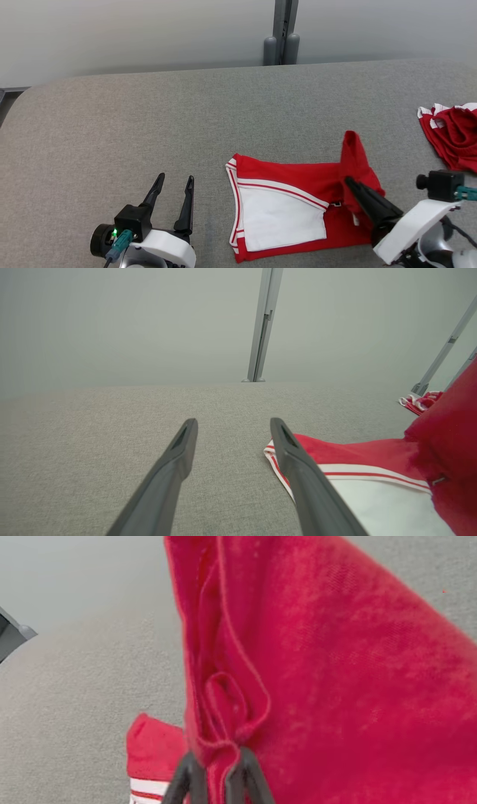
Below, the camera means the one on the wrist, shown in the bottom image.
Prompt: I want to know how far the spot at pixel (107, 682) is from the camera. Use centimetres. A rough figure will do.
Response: It's 43 centimetres away.

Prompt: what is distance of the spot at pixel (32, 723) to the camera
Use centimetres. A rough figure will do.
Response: Looks like 46 centimetres.

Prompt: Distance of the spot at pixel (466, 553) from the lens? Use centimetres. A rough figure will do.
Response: Close to 31 centimetres.

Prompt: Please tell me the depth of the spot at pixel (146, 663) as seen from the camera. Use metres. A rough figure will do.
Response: Roughly 0.41 metres from the viewpoint.

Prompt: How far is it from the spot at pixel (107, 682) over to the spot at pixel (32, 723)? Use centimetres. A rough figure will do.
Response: They're about 10 centimetres apart.

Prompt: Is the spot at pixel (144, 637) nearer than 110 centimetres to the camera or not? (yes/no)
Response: Yes.

